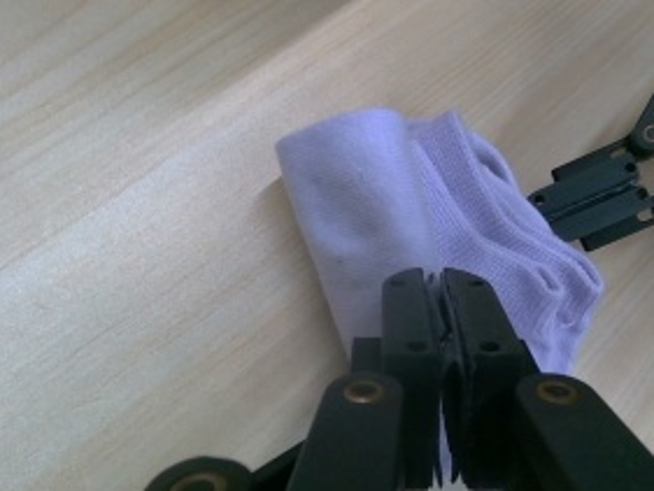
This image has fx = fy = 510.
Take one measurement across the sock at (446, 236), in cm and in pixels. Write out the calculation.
Real span: about 7.3 cm
Opposite edges: (299, 222), (579, 250)
Span in the image = sqrt((579 - 299)^2 + (250 - 222)^2) = 281 px
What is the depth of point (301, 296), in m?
0.15
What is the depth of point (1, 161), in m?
0.12
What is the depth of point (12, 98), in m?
0.12
